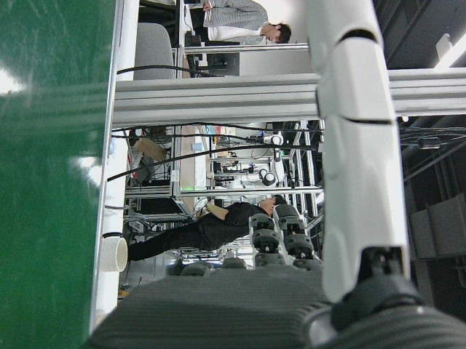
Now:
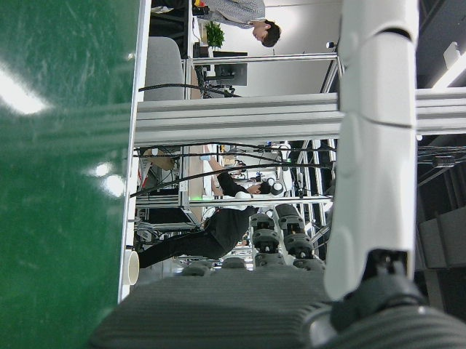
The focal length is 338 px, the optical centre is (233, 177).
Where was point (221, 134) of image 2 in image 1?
[208, 114]
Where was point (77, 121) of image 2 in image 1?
[43, 84]
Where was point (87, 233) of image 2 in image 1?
[55, 203]
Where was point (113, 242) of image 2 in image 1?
[88, 217]
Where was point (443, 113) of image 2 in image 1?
[433, 94]
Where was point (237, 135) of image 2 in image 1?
[225, 115]
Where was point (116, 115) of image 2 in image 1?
[91, 85]
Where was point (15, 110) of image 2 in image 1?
out of view
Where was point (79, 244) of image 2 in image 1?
[46, 214]
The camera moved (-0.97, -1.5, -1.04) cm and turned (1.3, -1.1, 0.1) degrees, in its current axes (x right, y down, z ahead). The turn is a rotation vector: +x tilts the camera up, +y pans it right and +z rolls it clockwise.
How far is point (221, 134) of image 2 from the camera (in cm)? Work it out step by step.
Same point in image 1: (208, 114)
Lens distortion: small
Without the rotation = (208, 114) rotated by (-1.3, 1.1, -0.1) degrees = (214, 122)
Parallax in y = 122 - 134 = -12 px
Pixels from centre = 122 - 177 = -55 px
Depth = (focal length * move down - pixels from centre * move ahead) / parallax = (338 * (-1.5) - (-55) * (-1.04)) / (-12) = (-507 - 57.2) / (-12) = -564.2 / (-12) = 47.0 cm
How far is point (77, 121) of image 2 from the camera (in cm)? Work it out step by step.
Same point in image 1: (43, 84)
Lens distortion: small
Without the rotation = (43, 84) rotated by (-1.3, 1.1, -0.1) degrees = (52, 93)
Parallax in y = 93 - 121 = -28 px
Pixels from centre = 93 - 177 = -84 px
Depth = (focal length * move down - pixels from centre * move ahead) / parallax = (338 * (-1.5) - (-84) * (-1.04)) / (-28) = (-507 - 87.36) / (-28) = -594.36 / (-28) = 21.2 cm
